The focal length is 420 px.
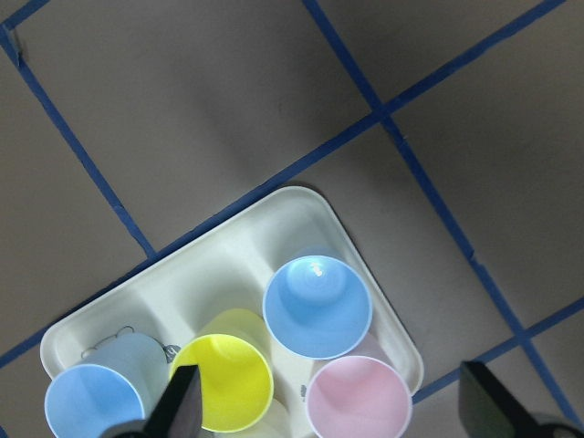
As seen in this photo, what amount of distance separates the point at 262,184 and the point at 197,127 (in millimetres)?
74

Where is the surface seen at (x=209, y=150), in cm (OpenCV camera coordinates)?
(-7.4, -6.1, 36.8)

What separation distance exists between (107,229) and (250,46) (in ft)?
0.67

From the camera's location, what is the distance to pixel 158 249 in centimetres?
38.2

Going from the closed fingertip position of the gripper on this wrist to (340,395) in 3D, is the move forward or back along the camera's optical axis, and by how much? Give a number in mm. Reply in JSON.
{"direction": "forward", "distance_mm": 162}

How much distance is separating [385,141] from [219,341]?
228 millimetres

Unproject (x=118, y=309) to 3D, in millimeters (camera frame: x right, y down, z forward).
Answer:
(-162, 82, 388)

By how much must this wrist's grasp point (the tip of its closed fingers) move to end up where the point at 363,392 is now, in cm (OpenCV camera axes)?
(4.1, 7.5, 16.5)

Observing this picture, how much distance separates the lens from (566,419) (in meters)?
0.39

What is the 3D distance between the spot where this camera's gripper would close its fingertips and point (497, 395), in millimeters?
61

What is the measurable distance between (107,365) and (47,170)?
0.18 metres

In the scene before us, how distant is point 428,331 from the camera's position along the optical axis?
1.259 feet

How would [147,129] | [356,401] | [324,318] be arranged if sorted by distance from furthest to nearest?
[147,129] > [324,318] > [356,401]

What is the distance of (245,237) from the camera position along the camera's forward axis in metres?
0.37

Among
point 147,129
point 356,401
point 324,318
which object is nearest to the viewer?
point 356,401

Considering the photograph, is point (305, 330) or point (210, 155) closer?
point (305, 330)

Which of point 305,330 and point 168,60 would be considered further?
point 168,60

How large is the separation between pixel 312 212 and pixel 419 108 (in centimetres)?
12.6

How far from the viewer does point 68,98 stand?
1.202 ft

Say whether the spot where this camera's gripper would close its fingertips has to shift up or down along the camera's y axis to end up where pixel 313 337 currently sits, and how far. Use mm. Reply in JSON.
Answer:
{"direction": "down", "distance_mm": 29}

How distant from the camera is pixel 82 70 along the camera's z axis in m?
0.36

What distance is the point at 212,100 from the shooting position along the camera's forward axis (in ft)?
1.19

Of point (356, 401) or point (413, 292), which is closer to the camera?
point (356, 401)

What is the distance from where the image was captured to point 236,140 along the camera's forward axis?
1.202 feet

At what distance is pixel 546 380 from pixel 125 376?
0.36 metres

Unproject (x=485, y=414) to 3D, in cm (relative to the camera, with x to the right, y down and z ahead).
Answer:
(5.6, 5.7, 12.4)

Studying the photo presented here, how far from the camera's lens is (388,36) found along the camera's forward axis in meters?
0.35
